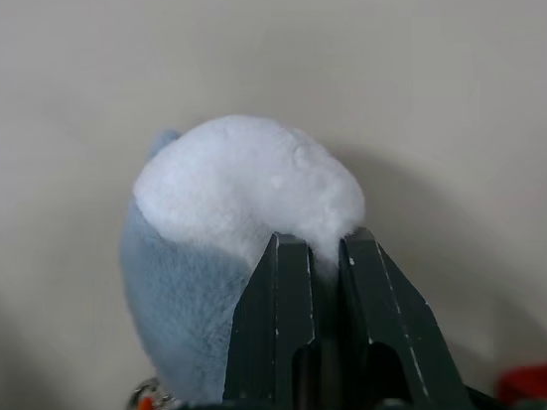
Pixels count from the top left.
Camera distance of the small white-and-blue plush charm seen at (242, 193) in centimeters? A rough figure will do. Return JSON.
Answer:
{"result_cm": 9}
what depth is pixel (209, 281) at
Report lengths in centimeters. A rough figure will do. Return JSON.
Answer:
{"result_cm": 10}
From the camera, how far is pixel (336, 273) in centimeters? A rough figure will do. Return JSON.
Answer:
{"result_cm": 8}
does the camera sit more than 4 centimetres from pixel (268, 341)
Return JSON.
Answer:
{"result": true}
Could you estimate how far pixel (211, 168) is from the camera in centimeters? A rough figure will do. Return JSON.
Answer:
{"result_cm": 10}
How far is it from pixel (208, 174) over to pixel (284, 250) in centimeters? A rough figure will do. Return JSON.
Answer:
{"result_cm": 3}
